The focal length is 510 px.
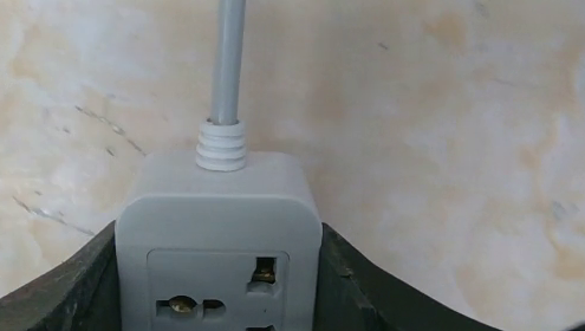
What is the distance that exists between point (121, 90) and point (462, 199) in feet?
0.43

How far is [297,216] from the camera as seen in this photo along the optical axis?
116mm

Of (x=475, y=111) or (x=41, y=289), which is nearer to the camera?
(x=41, y=289)

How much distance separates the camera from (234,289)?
0.388 feet

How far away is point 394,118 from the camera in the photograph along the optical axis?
0.19m

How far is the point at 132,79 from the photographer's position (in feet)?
0.54

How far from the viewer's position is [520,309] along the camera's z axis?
0.22 m

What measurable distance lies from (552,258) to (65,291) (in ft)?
0.64

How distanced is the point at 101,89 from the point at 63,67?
0.045ft

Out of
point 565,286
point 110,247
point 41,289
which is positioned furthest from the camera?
point 565,286

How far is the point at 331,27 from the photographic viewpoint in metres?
0.17

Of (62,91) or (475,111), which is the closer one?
(62,91)

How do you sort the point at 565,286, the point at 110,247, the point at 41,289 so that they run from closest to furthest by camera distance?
the point at 41,289 < the point at 110,247 < the point at 565,286

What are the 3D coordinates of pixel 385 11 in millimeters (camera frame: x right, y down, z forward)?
(31, -52, 177)

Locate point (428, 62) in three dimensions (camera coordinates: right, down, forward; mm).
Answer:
(47, -36, 185)

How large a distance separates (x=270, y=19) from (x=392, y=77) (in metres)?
0.05

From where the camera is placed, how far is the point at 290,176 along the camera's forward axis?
12.6 centimetres

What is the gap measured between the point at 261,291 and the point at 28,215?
100 mm

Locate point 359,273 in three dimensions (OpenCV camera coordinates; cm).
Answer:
(1.3, 2.1, 10.1)

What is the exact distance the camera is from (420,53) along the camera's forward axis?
18.3cm

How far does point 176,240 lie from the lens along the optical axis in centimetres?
11.3

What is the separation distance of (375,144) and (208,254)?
0.09 metres
